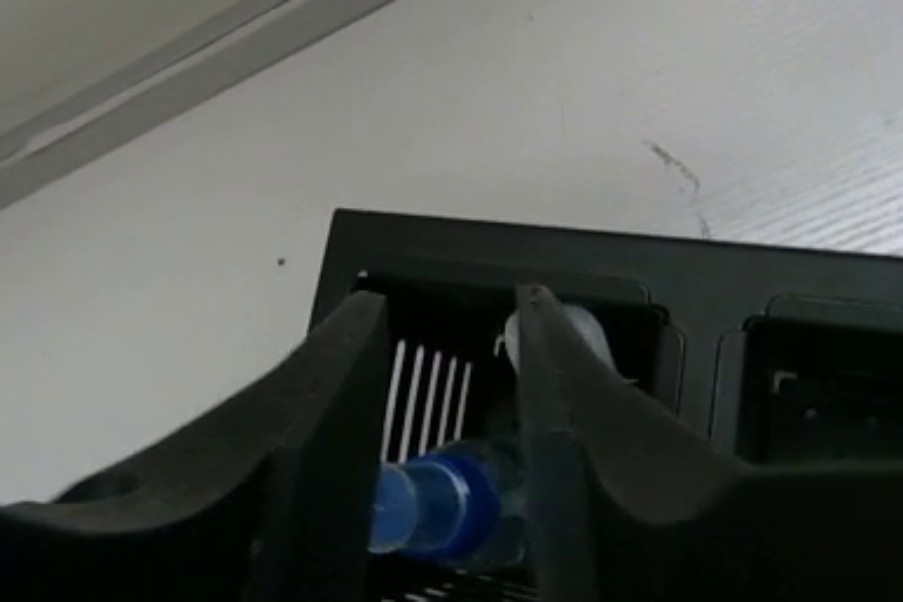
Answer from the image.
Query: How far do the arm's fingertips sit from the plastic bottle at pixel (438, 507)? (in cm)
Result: 6.0 centimetres
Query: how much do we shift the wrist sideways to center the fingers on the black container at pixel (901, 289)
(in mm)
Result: 88 millimetres to the right
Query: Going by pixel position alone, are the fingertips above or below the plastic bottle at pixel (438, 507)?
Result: above
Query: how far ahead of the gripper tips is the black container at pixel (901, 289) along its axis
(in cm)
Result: 2.0 centimetres
